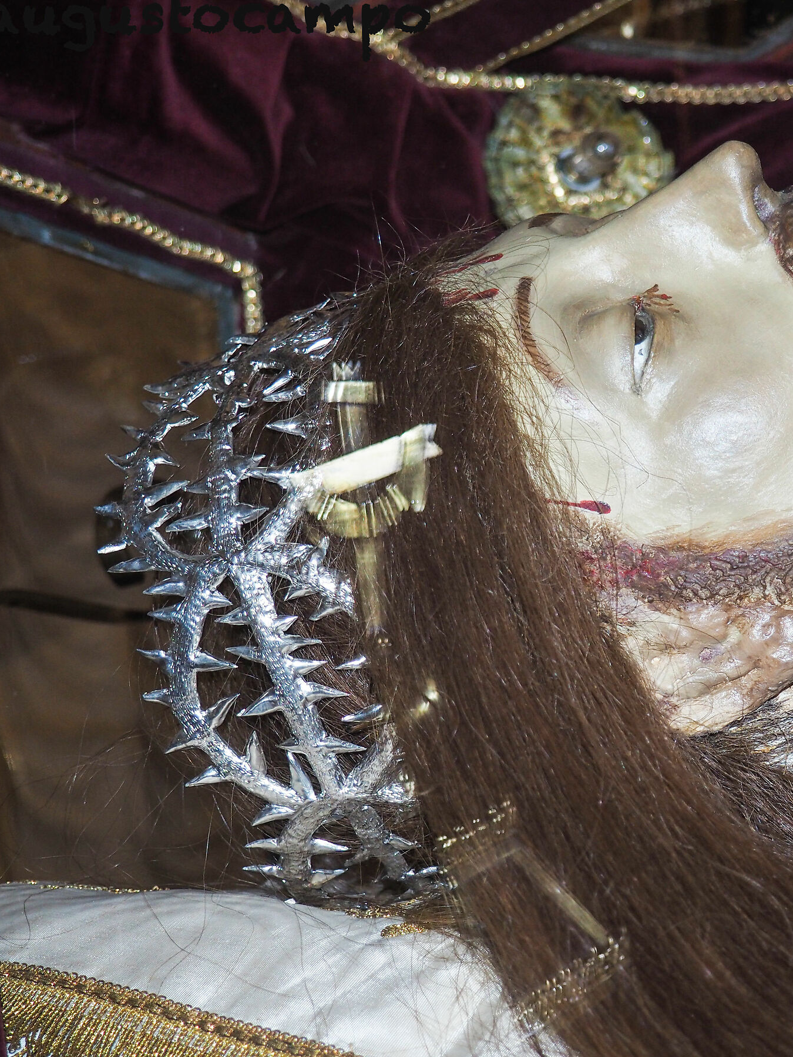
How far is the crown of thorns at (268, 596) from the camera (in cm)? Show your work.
Opposite edges: (327, 299), (323, 897)
True size ≈ 17.7 cm
Size in the image = √((327 - 323)² + (897 - 299)²) = 598 px
Focal length ≈ 2690 px
Depth = focal length × true size / size in the image = 2690 × 17.7 / 598 = 79.6 cm
